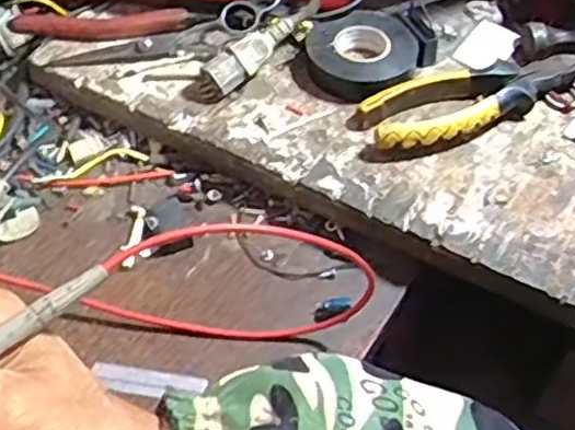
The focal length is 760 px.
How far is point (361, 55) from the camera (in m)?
0.503
